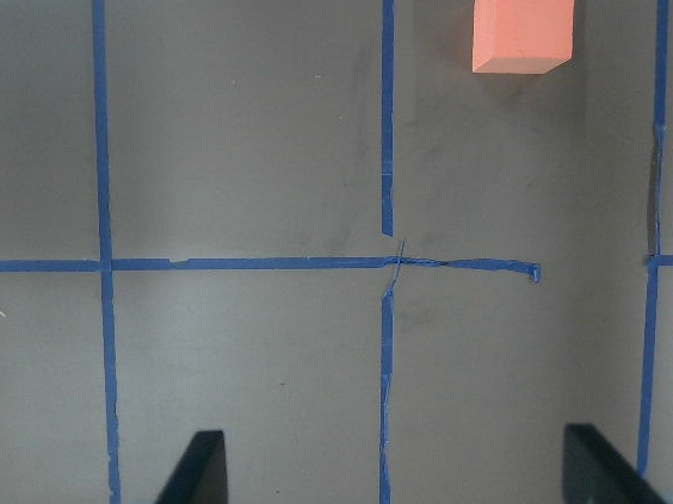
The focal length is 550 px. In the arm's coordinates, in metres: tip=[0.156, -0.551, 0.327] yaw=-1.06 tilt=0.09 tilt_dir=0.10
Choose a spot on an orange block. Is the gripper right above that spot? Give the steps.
Orange block: pixel (523, 12)
Going straight down, the gripper lands at: (354, 298)
Gap right in the image ≈ 0.129 m
Gap up in the image ≈ 0.220 m
Image right, in the arm's axes = (cos(yaw), sin(yaw)) = (cos(-1.06), sin(-1.06)) = (0.489, -0.872)
Image up, in the arm's axes = (-sin(yaw), cos(yaw)) = (0.872, 0.489)
Move = gap right × image right + gap up × image up = 0.129 × (0.489, -0.872) + 0.220 × (0.872, 0.489) = (0.255, -0.005) m
Goal = tip + move = (0.156, -0.551) + (0.255, -0.005) = (0.411, -0.556) m
Distance to move = √(0.255² + (-0.005)²) = 0.255 m
Lined up (within 0.02 m)? 0.255 ≥ 0.02, so no
